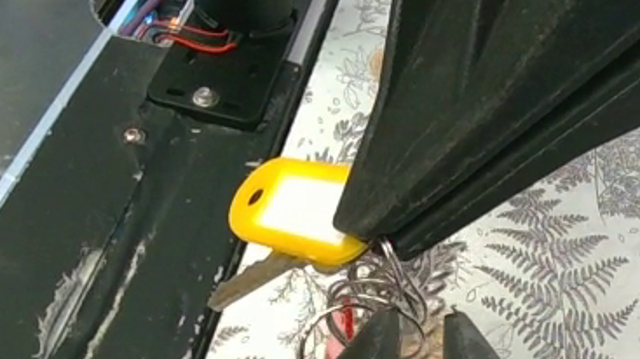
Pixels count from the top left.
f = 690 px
Tool tip moves 0.4 inches along its heading. Still short of the yellow tag afterwards? Answer: Yes
Tell me if the yellow tag is further right than the fingers. Answer: No
left or right of the gripper, the silver key? Answer: Left, as far as I can tell.
